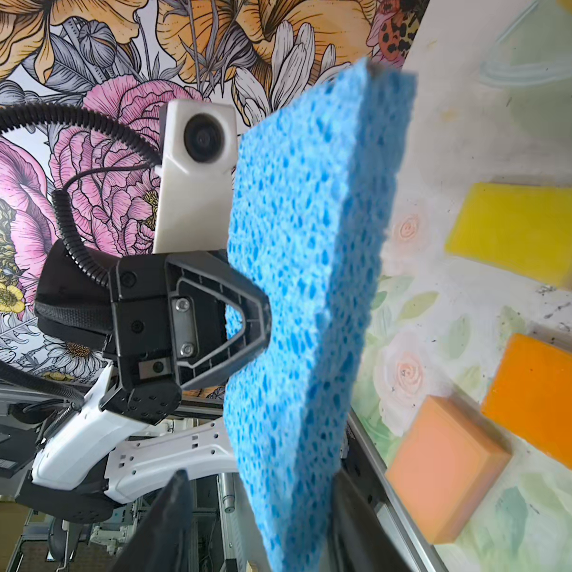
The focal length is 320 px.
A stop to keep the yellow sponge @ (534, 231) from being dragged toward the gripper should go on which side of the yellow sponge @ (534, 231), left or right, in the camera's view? left
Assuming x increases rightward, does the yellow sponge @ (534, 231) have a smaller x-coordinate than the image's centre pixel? no
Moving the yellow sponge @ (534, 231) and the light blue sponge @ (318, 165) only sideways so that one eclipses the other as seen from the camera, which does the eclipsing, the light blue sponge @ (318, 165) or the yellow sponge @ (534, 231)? the light blue sponge
